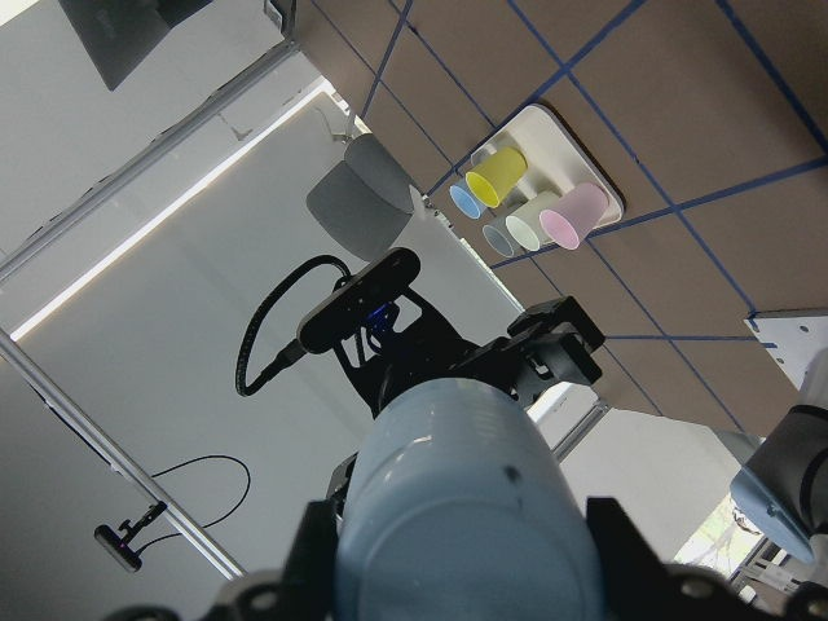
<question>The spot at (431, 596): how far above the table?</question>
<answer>52.0 centimetres</answer>
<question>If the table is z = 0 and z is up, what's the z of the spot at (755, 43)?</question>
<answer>0.0 centimetres</answer>
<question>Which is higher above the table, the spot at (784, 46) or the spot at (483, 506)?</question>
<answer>the spot at (483, 506)</answer>
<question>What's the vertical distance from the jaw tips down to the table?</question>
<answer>50.4 centimetres</answer>
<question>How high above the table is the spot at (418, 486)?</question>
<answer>50.5 centimetres</answer>
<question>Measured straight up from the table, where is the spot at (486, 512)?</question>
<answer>49.8 centimetres</answer>
